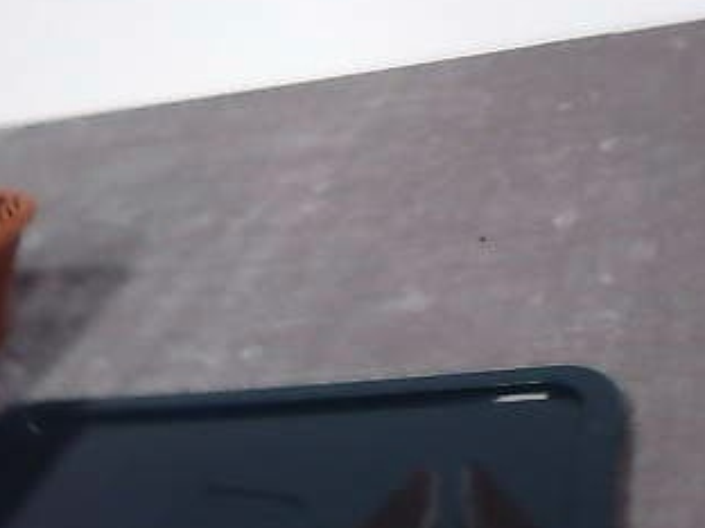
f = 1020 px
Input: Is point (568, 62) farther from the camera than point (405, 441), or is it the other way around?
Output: point (568, 62)
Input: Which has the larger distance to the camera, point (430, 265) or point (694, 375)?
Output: point (430, 265)
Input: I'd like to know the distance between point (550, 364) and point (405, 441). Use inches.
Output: 2.5
